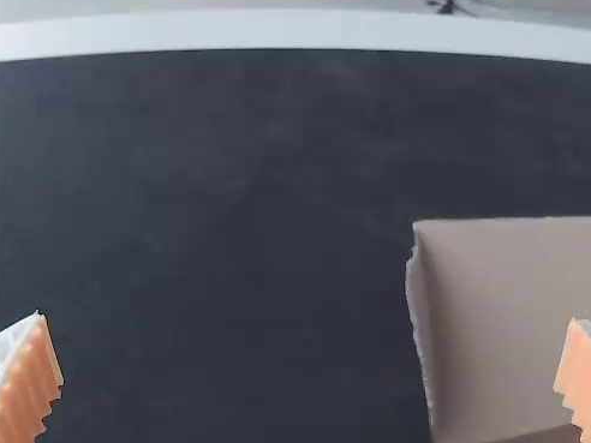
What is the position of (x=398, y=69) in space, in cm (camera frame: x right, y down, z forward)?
(12.9, -19.3, 81.6)

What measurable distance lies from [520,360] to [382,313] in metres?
0.174

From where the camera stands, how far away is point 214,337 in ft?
1.520

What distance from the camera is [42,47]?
2.585 ft

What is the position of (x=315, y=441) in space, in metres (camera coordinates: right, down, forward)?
(0.012, 0.141, 0.407)

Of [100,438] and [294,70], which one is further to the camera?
[294,70]

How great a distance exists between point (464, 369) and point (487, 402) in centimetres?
2.3

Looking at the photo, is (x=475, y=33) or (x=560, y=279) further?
(x=475, y=33)

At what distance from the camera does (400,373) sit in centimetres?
45.6

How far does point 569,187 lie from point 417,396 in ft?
1.112

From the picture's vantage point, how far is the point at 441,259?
338 millimetres

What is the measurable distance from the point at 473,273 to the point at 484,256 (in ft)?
0.039

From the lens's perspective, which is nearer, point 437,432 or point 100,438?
point 437,432

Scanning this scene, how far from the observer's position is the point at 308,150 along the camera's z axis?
2.143 ft

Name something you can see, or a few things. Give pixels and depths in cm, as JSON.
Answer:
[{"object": "box lid", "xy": [535, 334], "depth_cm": 33.9}]

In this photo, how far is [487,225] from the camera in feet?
1.146

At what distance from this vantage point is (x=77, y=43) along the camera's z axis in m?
0.800

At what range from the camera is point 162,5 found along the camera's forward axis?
2751 mm
